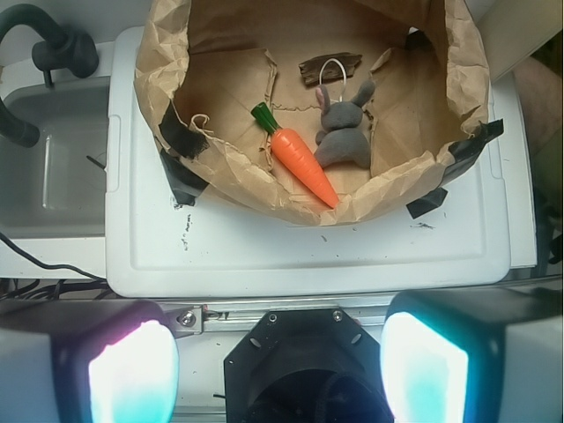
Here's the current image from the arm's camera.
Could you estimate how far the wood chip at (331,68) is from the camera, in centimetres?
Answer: 29.5 centimetres
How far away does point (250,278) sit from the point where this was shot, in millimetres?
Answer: 284 millimetres
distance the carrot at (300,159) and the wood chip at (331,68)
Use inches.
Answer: 4.2 inches
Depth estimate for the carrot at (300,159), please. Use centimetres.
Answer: 27.4 centimetres
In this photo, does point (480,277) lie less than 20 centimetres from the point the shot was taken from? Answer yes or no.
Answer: No
